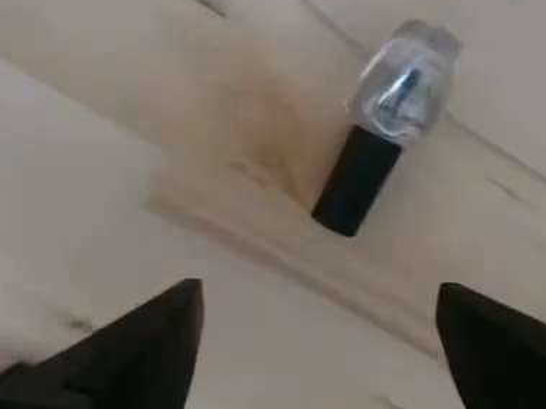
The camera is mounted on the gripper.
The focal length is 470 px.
[INFO] range to the dark cap near <357, 183>: 14.7 centimeters
[INFO] camera depth of point <75, 408>: 5.4 centimeters
[INFO] measured depth of point <398, 141>: 14.4 centimeters
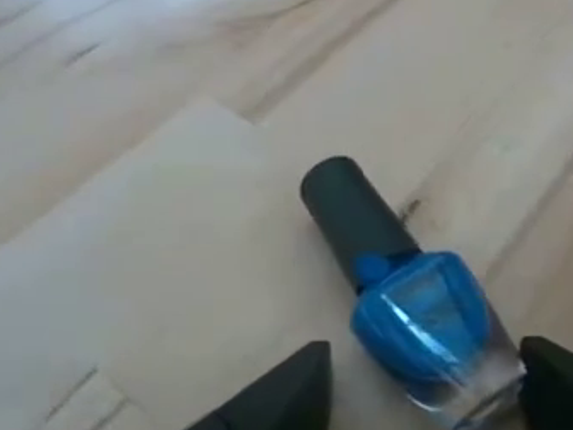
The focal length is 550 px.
[INFO] range to the blue nail polish bottle near <411, 313>: 9.3 centimeters
[INFO] camera depth of point <237, 81>: 17.2 centimeters
[INFO] measured depth of point <442, 173>: 14.0 centimeters
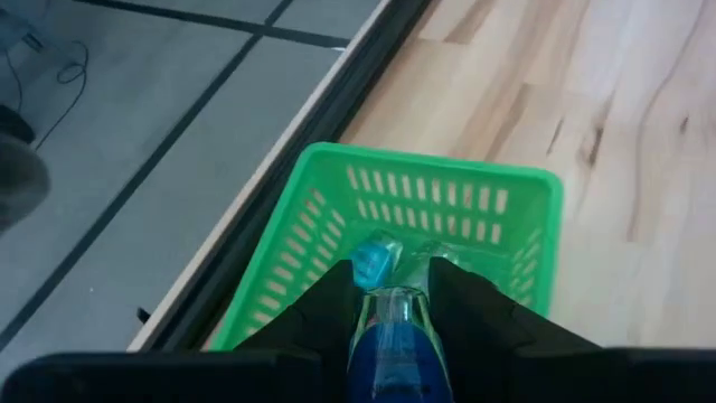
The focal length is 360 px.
[INFO] range to the green basket near <335, 196>: 20.0 centimeters
[INFO] camera depth of the blue nail polish bottle near <391, 347>: 8.9 centimeters
[INFO] measured depth of point <184, 310>: 20.3 centimeters
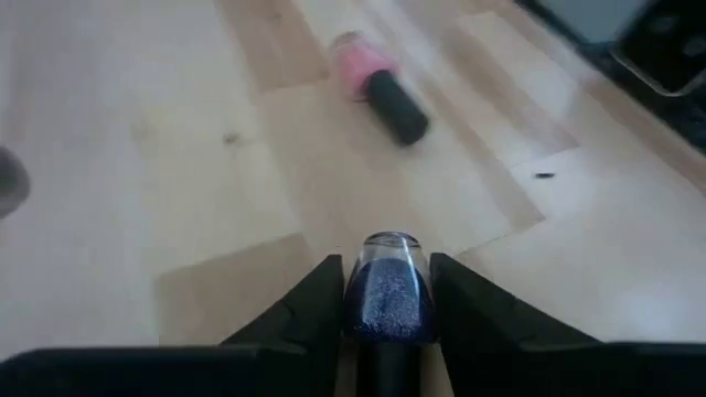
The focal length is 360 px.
[INFO] range to the purple bottle near <387, 297>: 8.0 centimeters
[INFO] camera depth of point <156, 239>: 10.7 centimeters
[INFO] measured depth of point <235, 313>: 9.8 centimeters
